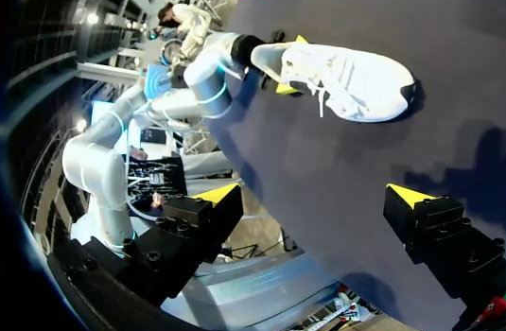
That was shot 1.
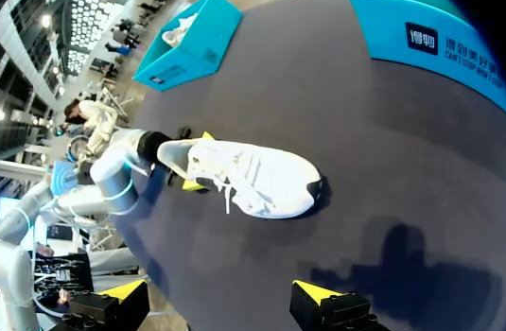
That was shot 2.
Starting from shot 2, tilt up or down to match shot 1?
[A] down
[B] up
[A] down
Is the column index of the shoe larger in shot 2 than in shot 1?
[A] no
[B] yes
[A] no
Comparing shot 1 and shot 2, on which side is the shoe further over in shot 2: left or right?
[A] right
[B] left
[B] left
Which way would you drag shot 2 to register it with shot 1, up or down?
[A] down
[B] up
[B] up
